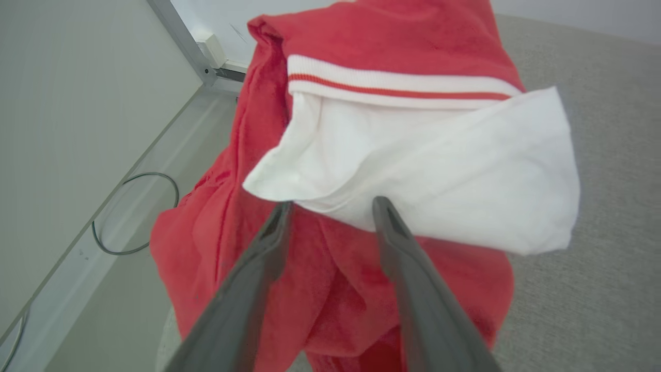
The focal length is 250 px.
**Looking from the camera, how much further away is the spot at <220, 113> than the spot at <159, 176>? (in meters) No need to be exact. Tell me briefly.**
Around 0.11 m, I think.

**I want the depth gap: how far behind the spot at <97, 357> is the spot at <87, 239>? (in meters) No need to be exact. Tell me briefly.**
0.14 m more distance.

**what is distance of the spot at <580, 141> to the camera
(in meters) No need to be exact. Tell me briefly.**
It's 0.18 m away.

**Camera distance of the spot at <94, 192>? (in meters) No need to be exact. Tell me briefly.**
The camera is 0.56 m from the spot at <94, 192>.

